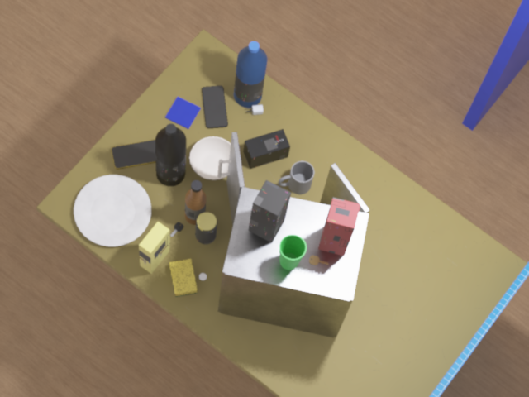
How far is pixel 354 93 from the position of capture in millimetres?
4716

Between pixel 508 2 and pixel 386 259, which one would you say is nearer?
pixel 386 259

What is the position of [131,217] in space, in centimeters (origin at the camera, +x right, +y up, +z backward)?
(-39.3, -5.7, -374.3)

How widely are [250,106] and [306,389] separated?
2.928 ft

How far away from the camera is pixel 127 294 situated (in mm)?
4362

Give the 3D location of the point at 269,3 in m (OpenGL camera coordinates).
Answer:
(0.017, 0.740, -4.837)

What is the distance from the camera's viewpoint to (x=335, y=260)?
3.368 meters

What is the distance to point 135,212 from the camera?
3.749 meters

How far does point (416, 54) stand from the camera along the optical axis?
4.798 metres

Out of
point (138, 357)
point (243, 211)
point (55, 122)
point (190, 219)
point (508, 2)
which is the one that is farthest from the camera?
point (508, 2)

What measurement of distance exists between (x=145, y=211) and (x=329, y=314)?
659 millimetres

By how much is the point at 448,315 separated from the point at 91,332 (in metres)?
1.276

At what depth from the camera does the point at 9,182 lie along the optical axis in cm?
448.7

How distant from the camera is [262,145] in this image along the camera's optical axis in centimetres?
377.7

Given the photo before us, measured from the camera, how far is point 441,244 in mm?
3785

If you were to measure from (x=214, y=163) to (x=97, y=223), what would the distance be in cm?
39.5
